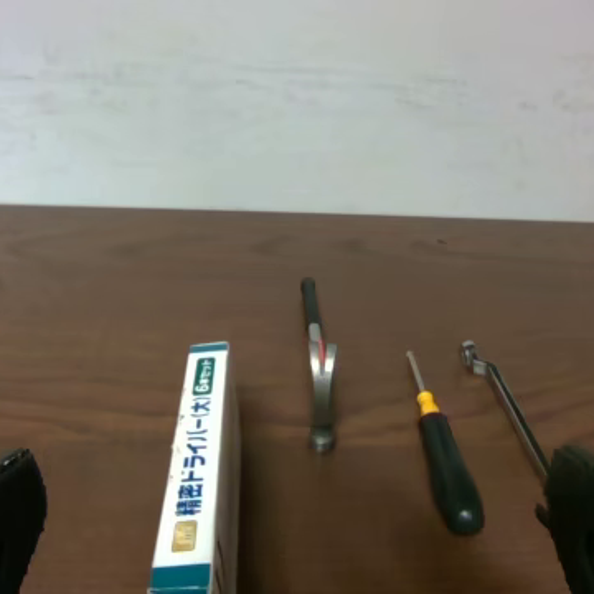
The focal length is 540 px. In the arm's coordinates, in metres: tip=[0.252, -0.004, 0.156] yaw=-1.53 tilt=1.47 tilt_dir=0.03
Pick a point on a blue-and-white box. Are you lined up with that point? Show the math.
Blue-and-white box: at (202, 467)
Going straight down, the gripper lands: below the picture
Offset right in the picture ≈ -0.029 m
Offset up in the picture ≈ 0.074 m
Picture right, in the arm's axes = (cos(yaw), sin(yaw)) = (cos(-1.53), sin(-1.53)) = (0.041, -0.999)
Picture up, in the arm's axes = (-sin(yaw), cos(yaw)) = (0.999, 0.041)
Move = offset right × picture right + offset up × picture up = -0.029 × (0.041, -0.999) + 0.074 × (0.999, 0.041) = (0.073, 0.032) m
New position = tip + move = (0.252, -0.004) + (0.073, 0.032) = (0.325, 0.028) m
Length of the move = √(0.073² + 0.032²) = 0.080 m
Lined up (within 0.02 m)? 0.080 ≥ 0.02, so no
